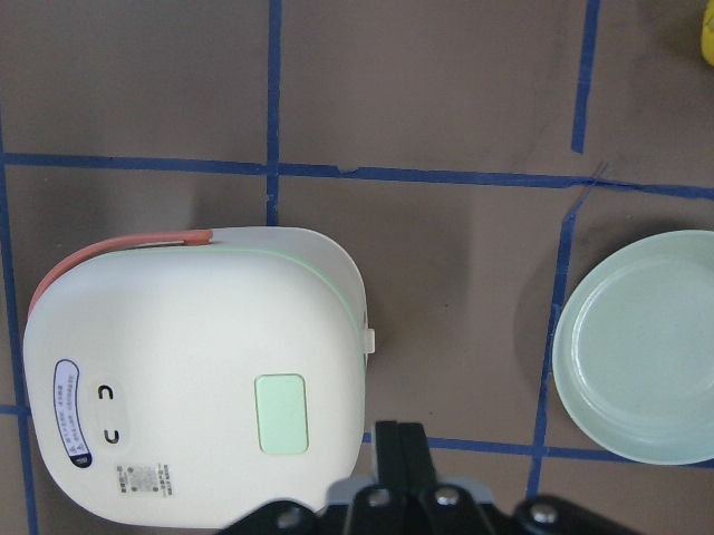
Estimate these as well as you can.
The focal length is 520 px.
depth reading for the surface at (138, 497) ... 29 cm
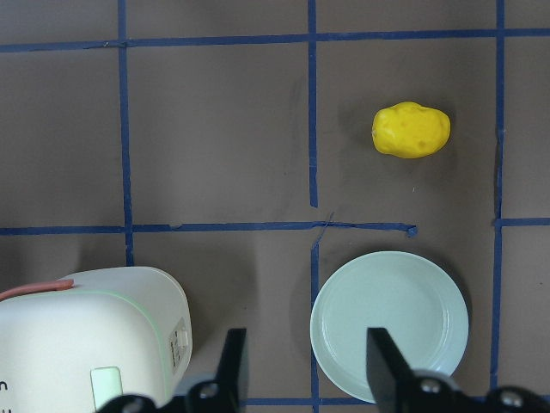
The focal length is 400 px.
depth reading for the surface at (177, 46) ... 51 cm
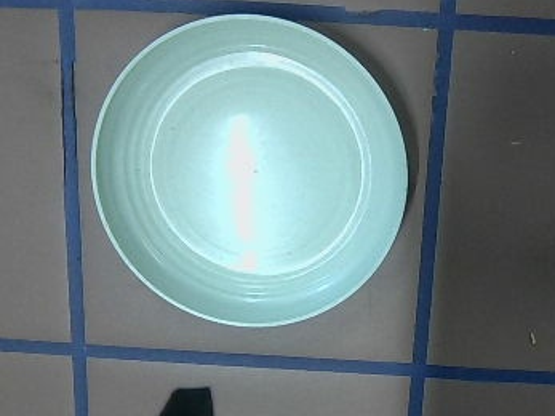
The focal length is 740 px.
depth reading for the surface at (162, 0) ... 49 cm
